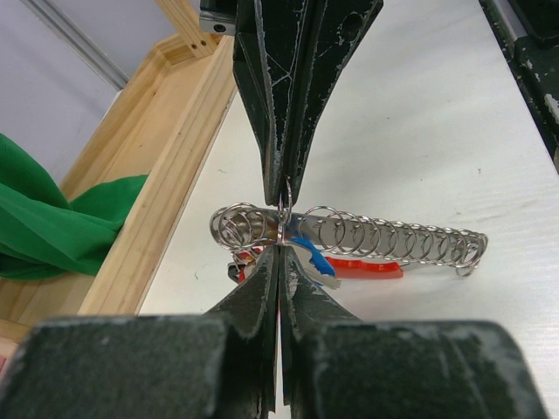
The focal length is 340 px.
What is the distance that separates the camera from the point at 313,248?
6.33 inches

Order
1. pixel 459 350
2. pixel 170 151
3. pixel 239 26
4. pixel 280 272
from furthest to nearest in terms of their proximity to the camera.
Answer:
pixel 170 151, pixel 239 26, pixel 280 272, pixel 459 350

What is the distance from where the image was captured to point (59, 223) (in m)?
0.298

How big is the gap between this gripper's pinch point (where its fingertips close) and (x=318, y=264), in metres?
0.026

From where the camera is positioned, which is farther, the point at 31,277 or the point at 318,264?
the point at 31,277

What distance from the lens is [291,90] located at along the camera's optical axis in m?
0.129

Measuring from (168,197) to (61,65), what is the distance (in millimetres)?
539

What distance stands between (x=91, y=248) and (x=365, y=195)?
0.266 m

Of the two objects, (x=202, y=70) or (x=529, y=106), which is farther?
(x=202, y=70)

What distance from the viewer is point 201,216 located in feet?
1.259

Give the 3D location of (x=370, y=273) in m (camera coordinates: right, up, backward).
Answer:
(0.061, -0.046, -0.242)

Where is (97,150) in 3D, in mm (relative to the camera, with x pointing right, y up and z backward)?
(-301, 94, -543)

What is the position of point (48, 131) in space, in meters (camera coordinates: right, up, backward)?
(-0.455, 0.149, -0.648)

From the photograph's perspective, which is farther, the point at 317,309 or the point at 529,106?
the point at 529,106

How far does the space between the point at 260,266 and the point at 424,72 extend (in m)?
0.311

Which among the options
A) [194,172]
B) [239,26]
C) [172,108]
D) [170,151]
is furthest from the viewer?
[172,108]

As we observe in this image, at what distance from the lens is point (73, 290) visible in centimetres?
41.3

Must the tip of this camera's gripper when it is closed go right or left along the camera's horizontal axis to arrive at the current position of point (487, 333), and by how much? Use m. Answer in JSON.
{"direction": "right", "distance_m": 0.022}

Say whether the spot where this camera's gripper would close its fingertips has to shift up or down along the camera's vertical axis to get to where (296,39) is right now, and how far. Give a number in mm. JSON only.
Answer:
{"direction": "up", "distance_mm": 79}

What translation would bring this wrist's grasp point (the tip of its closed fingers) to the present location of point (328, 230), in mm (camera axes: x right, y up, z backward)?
(24, 8, -17)

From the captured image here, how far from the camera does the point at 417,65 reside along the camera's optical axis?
1.145 ft

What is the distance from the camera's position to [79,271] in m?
0.382

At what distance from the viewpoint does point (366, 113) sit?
0.347 metres

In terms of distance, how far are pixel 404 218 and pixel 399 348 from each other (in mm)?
245

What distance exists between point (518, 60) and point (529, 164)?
0.115 meters

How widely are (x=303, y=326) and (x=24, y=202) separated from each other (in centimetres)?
29.9

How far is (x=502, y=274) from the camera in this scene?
0.688 ft
